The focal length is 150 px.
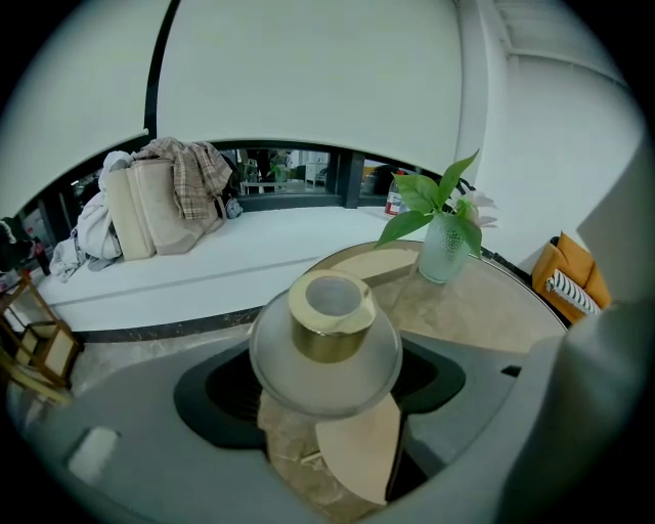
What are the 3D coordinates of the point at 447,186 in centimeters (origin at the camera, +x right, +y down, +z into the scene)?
(15.0, -9.1, 15.1)

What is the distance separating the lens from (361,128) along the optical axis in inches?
21.30

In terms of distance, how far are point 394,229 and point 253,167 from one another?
770 mm

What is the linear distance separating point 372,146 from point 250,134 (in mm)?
516

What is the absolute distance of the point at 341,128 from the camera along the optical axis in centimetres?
51.4

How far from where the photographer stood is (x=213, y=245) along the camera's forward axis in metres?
0.39

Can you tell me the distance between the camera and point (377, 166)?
0.86m

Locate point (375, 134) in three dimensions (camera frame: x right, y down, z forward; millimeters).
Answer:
(223, -574, 575)

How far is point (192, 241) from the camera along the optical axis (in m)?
0.35

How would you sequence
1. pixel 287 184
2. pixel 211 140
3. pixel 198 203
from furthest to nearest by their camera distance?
1. pixel 287 184
2. pixel 211 140
3. pixel 198 203

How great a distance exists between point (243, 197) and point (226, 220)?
17.0cm

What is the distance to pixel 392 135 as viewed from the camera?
0.61 metres

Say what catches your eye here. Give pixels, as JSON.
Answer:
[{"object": "gold collar", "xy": [326, 337]}]

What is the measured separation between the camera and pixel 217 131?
35.9cm

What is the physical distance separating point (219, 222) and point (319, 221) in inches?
14.96

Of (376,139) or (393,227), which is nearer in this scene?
(393,227)

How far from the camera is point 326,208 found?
2.481 feet

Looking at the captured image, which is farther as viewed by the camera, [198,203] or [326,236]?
[326,236]
